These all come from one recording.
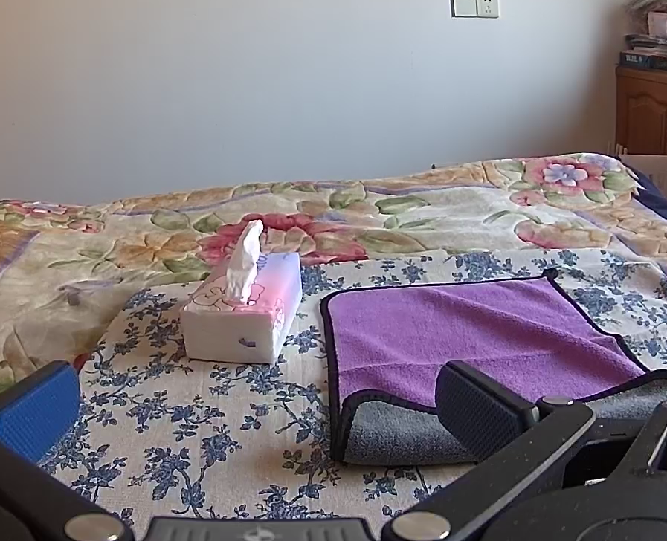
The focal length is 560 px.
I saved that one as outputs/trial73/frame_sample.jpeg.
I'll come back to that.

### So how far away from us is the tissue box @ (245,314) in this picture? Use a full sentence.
From the viewpoint of this photo, the tissue box @ (245,314) is 491 mm away.

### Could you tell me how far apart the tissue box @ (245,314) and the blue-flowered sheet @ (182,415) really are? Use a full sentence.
The blue-flowered sheet @ (182,415) lies at a distance from the tissue box @ (245,314) of about 109 mm.

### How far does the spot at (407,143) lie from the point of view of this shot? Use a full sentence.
The z-distance from the camera to the spot at (407,143) is 1839 mm.

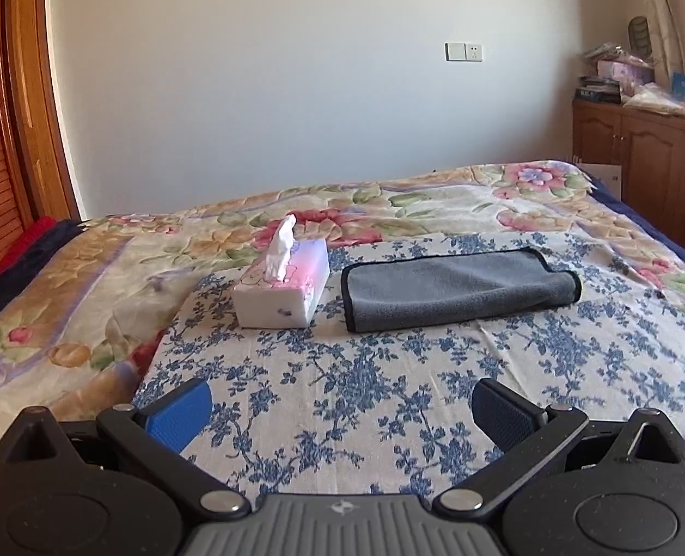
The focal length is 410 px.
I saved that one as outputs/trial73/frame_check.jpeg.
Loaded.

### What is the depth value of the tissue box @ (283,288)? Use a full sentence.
The camera is separated from the tissue box @ (283,288) by 452 mm.

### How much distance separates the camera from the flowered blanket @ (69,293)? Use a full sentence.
The scene depth at the flowered blanket @ (69,293) is 607 mm.

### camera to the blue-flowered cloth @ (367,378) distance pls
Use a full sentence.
The camera is separated from the blue-flowered cloth @ (367,378) by 376 mm.

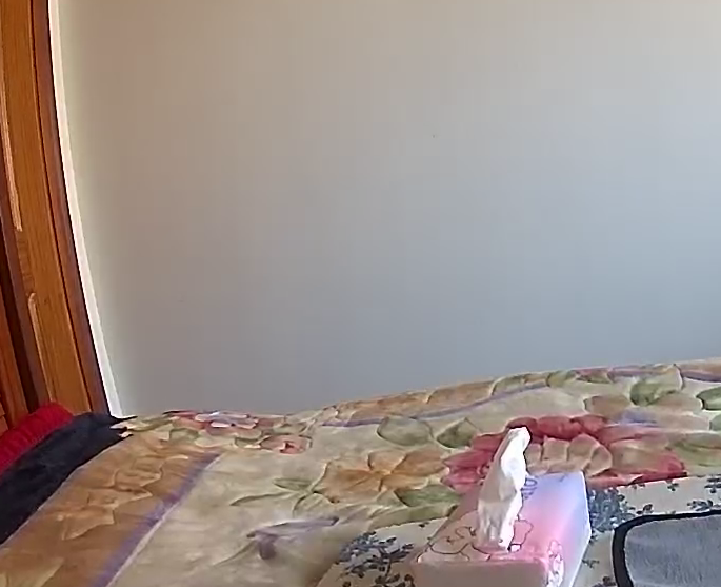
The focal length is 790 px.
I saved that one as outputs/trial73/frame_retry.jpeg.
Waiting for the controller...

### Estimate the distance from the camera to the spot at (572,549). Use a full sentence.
Measured from the camera, the spot at (572,549) is 501 mm away.

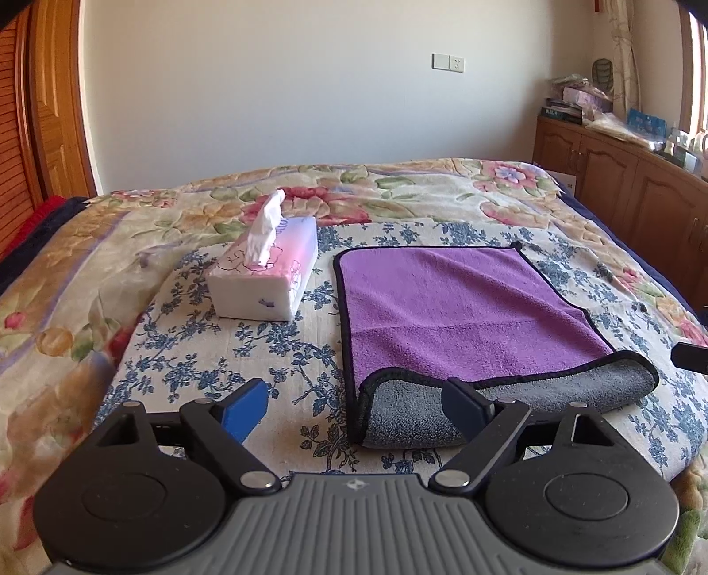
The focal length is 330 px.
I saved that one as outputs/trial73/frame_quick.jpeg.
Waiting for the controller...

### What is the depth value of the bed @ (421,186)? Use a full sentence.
The depth of the bed @ (421,186) is 761 mm.

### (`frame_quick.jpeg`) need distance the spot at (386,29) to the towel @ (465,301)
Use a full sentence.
As the crow flies, the spot at (386,29) to the towel @ (465,301) is 1510 mm.

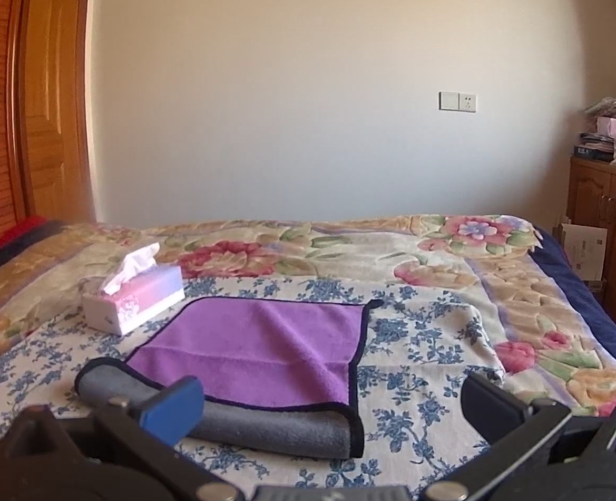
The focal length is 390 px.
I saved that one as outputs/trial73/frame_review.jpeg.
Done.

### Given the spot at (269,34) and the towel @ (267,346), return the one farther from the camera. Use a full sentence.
Ranking the spot at (269,34) and the towel @ (267,346) by depth, the farther comes out as the spot at (269,34).

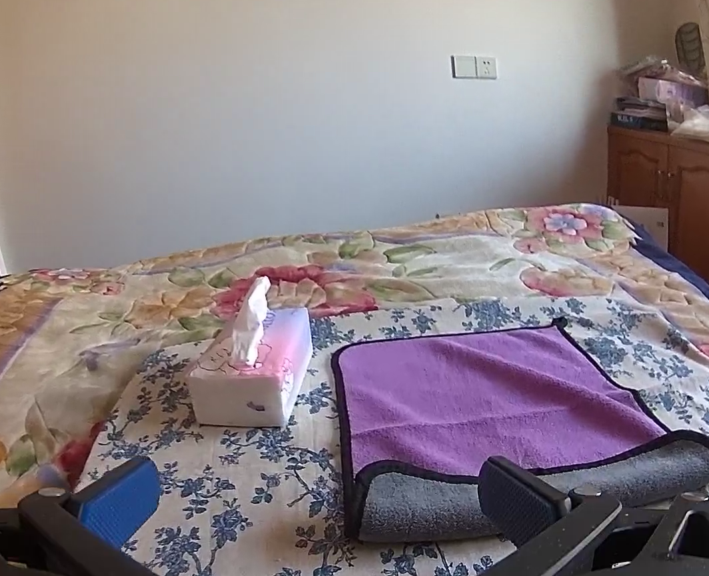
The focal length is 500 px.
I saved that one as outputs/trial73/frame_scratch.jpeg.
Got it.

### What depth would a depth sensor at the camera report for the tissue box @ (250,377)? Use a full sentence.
The scene depth at the tissue box @ (250,377) is 416 mm.

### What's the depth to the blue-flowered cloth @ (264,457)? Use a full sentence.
The distance between the camera and the blue-flowered cloth @ (264,457) comes out to 389 mm.

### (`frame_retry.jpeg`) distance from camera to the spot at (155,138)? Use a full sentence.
The z-distance from the camera to the spot at (155,138) is 1967 mm.

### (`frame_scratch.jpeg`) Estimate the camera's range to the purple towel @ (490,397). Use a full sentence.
Measured from the camera, the purple towel @ (490,397) is 445 mm away.

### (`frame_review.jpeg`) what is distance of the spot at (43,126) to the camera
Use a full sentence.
Along the camera's viewing axis, the spot at (43,126) is 1544 mm out.

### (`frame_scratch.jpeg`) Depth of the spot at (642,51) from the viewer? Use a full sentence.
The camera is separated from the spot at (642,51) by 1646 mm.

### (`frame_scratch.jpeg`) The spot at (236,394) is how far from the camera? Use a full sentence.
The depth of the spot at (236,394) is 422 mm.

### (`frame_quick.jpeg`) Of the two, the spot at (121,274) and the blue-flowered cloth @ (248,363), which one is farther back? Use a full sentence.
Of the spot at (121,274) and the blue-flowered cloth @ (248,363), the one with the larger depth is the spot at (121,274).

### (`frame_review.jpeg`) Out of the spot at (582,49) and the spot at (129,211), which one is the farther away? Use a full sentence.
Of the spot at (582,49) and the spot at (129,211), the more remote from the camera is the spot at (129,211).

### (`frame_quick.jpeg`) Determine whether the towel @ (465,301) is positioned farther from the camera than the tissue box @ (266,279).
yes

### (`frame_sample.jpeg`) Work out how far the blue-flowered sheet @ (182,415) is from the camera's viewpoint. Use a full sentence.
Seen from the camera, the blue-flowered sheet @ (182,415) lies at a depth of 431 mm.

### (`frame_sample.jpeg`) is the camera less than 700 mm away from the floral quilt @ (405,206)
no

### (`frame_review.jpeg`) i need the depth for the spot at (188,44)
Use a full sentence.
The photo places the spot at (188,44) at a depth of 1679 mm.

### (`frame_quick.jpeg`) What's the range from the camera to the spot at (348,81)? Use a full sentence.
The distance from the camera to the spot at (348,81) is 1288 mm.

